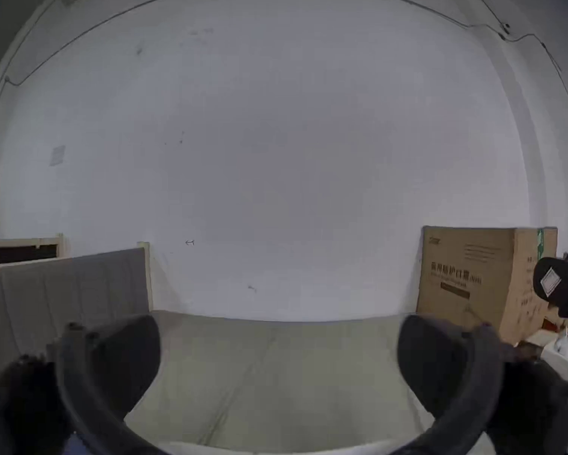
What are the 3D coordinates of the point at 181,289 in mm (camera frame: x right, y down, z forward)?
(-549, 335, 1035)

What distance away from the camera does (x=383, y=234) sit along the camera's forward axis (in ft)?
3.382

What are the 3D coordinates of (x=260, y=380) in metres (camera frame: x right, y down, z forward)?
(-0.071, 0.483, 0.560)

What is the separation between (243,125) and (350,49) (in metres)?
0.852

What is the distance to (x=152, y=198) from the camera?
3.334ft

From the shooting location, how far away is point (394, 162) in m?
1.012

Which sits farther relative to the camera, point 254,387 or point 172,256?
point 172,256

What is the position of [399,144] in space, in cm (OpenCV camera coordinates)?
(63.5, -44.7, 100.6)

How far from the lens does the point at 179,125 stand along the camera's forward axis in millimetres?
1010

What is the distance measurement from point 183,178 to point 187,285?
566 millimetres

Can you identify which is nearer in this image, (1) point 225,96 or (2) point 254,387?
(2) point 254,387

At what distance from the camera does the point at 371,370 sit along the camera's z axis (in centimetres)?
58.4

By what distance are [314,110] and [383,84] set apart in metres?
0.484

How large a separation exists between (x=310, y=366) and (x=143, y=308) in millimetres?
860

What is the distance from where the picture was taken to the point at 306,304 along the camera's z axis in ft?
3.412

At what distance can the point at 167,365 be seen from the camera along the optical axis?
1.852 ft

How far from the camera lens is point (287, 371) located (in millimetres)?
613

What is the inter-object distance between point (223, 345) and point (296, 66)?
1.453 m

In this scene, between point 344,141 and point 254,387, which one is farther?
point 344,141

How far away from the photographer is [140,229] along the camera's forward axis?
3.334ft

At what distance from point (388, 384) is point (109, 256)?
3.758ft
